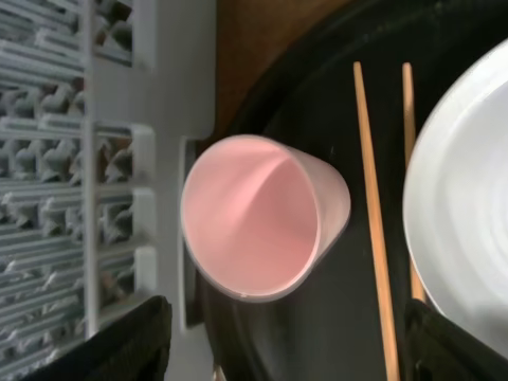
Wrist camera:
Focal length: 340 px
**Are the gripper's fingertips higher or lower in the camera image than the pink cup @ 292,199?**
lower

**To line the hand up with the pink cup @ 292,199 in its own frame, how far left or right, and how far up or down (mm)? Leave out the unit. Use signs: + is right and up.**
5, -29

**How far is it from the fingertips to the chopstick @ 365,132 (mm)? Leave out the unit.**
148

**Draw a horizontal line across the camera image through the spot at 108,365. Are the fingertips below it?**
no

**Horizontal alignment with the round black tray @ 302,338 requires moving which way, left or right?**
right

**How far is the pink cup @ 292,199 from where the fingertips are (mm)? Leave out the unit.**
136

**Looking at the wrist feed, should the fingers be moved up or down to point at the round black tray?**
down

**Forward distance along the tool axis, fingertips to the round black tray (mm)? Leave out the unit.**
110

